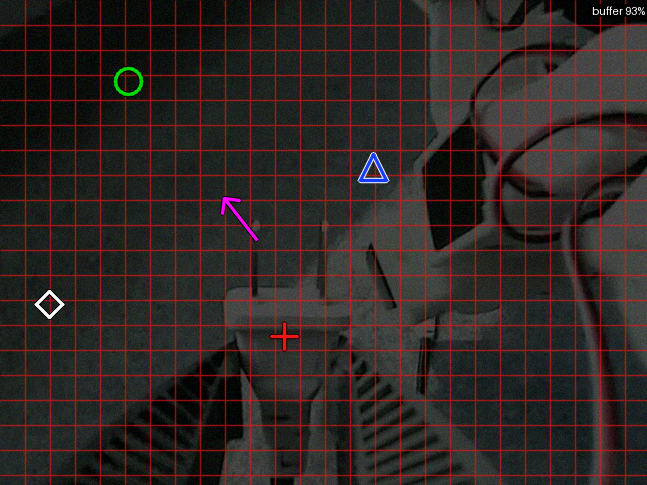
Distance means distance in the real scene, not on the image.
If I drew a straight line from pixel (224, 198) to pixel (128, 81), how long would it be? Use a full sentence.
Pixel (224, 198) and pixel (128, 81) are 111 mm apart.

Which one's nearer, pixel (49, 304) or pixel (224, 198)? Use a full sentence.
Looking at pixel (49, 304) and pixel (224, 198), what sits nearer the lens is pixel (49, 304).

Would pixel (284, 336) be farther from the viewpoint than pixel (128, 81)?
No.

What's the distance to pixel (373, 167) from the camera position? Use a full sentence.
Pixel (373, 167) sits 389 mm from the camera.

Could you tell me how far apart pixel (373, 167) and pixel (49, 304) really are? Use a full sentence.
The 3D distance between pixel (373, 167) and pixel (49, 304) comes to 207 mm.

